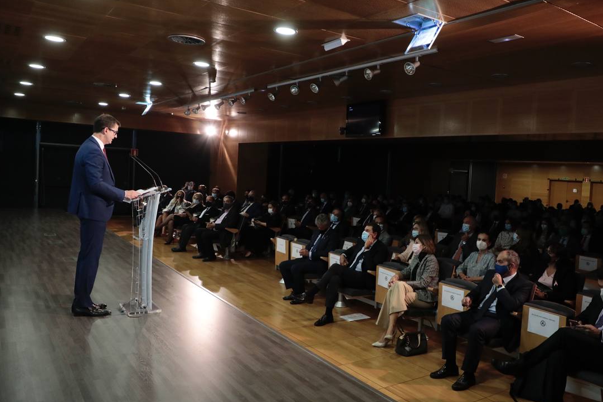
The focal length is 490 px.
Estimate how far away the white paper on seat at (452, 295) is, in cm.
475.0
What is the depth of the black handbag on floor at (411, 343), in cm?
473.0
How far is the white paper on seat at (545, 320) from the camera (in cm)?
401.2
